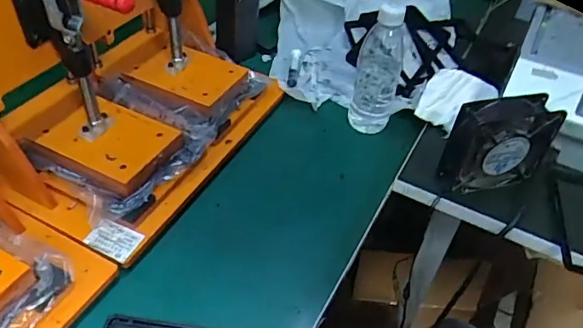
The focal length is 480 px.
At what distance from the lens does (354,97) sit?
0.669 metres

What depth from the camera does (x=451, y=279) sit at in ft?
3.736

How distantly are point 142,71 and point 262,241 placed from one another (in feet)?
0.913

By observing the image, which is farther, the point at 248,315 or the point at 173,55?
the point at 173,55

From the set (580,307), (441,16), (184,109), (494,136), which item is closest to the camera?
(494,136)

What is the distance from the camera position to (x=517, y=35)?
852 mm

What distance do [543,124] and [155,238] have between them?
453mm

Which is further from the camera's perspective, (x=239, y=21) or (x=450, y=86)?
(x=239, y=21)

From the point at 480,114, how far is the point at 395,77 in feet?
0.415

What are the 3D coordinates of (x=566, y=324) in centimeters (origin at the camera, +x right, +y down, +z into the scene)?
(63.9, 37.2, 111.2)

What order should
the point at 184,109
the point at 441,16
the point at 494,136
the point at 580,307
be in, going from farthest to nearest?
the point at 580,307, the point at 441,16, the point at 184,109, the point at 494,136

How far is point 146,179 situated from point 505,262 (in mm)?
907

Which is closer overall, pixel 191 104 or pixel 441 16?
pixel 191 104

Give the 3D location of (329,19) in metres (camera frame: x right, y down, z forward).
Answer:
(0.066, -0.249, 0.823)

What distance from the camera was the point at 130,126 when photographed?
1.894 ft

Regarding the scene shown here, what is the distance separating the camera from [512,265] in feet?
3.662

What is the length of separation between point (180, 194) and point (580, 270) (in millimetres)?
452

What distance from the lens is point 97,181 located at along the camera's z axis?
53.5cm

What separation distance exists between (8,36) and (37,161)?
141 mm

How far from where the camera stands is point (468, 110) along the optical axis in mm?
536

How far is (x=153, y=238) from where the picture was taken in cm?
52.4

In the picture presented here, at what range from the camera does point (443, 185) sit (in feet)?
1.921

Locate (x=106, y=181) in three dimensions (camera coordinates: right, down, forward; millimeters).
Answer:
(-203, 20, 525)
